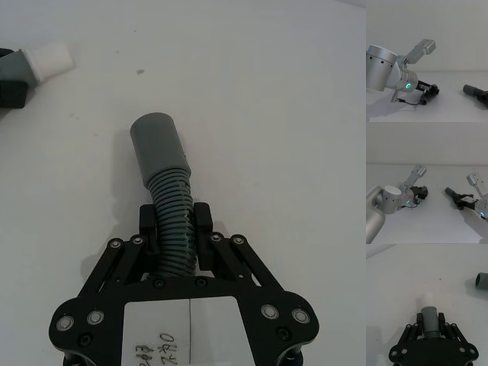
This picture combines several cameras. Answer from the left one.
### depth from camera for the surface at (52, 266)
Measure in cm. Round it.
That's 15 cm.

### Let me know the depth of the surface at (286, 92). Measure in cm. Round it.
20 cm.

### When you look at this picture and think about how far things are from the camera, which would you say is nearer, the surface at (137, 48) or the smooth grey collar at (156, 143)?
Closer: the smooth grey collar at (156, 143)

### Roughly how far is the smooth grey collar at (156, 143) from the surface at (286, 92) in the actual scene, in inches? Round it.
They're about 4 in apart.

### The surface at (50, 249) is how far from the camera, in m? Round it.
Roughly 0.15 m.

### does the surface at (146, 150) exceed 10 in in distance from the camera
Nope

